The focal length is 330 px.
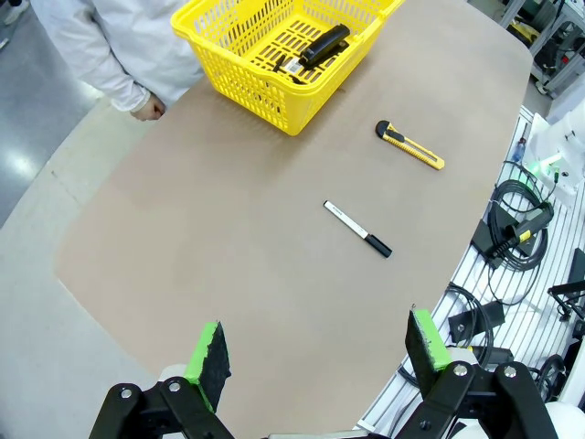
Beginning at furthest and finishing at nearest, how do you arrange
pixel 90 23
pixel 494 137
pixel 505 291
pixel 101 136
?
pixel 101 136 → pixel 505 291 → pixel 494 137 → pixel 90 23

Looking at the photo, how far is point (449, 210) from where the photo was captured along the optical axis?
0.551m

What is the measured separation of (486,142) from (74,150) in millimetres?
1801

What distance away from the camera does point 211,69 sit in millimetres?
486

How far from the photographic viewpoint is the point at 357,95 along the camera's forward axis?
600mm

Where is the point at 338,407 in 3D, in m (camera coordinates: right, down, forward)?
(0.075, 0.289, 0.462)

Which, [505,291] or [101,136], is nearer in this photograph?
[505,291]

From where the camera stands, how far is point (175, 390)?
0.096 meters

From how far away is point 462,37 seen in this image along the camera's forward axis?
0.674 m

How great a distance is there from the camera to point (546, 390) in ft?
1.889

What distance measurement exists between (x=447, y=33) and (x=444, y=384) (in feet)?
2.818

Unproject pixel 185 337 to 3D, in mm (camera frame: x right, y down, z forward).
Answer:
(-165, 178, 478)

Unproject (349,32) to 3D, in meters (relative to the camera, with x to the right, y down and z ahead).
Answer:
(0.118, -0.383, 0.584)

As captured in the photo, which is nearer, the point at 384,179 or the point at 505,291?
the point at 384,179

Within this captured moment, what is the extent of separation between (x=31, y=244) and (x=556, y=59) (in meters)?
3.354

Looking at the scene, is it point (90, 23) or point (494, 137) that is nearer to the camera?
point (90, 23)

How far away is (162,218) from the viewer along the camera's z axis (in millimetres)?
523

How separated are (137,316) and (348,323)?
33.8cm

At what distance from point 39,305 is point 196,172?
1.364 metres

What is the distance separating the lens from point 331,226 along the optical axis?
1.749 ft

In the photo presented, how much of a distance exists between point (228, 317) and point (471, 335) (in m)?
0.510

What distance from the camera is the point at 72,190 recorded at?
1411 millimetres

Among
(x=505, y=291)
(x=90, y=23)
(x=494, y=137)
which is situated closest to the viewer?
(x=90, y=23)
